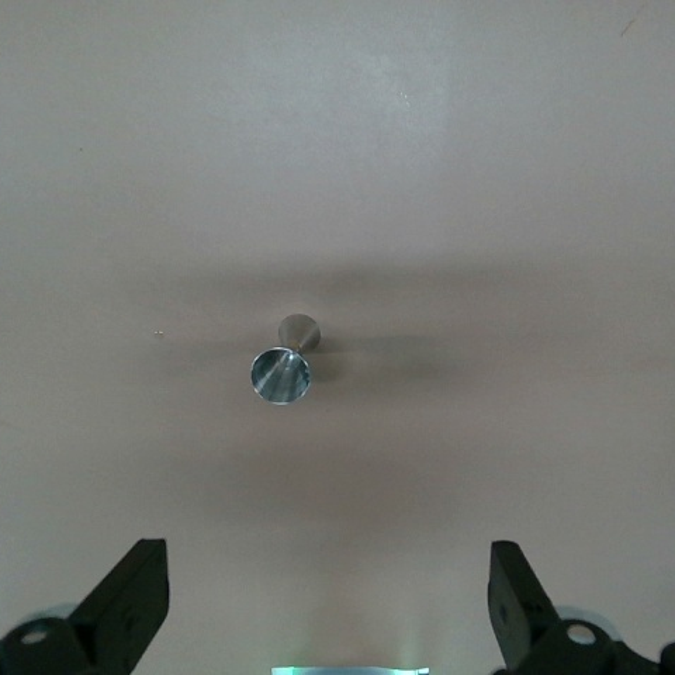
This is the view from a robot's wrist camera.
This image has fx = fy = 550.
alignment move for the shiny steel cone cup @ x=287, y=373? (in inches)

Left: 2.1 in, then up: 0.6 in

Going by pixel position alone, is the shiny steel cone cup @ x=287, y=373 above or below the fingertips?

Above

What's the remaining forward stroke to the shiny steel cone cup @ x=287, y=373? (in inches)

10.7 in

